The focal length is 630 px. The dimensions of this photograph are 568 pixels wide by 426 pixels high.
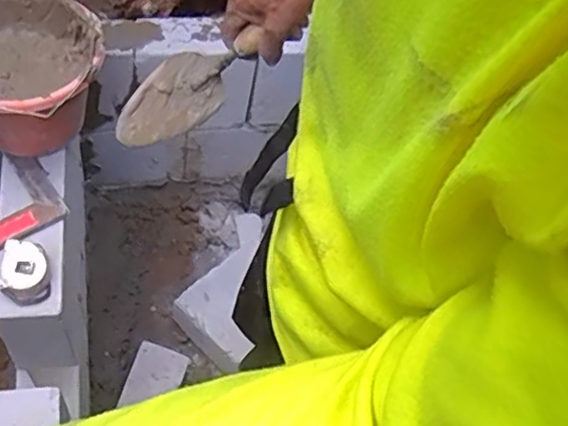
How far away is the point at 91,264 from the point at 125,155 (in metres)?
0.249

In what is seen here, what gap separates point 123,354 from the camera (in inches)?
48.65

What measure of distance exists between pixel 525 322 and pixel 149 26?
3.608ft

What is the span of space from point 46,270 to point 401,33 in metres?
0.689

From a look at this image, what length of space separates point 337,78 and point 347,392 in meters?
0.156

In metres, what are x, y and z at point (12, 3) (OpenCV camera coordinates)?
(-0.427, -0.331, 0.946)

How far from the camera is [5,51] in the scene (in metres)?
0.945

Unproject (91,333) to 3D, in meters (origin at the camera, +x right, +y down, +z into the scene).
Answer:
(-0.390, 0.244, 1.227)

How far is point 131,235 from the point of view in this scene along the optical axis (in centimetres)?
139.6

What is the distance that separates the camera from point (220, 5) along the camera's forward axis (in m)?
1.337

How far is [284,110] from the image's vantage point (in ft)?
4.350

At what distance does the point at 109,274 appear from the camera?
1335 millimetres

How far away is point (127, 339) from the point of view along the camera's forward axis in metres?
1.264

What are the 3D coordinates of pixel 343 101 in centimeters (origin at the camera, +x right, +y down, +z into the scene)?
(2.7, -5.6, 33.5)

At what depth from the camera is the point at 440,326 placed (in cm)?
22.7

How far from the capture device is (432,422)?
0.224 meters
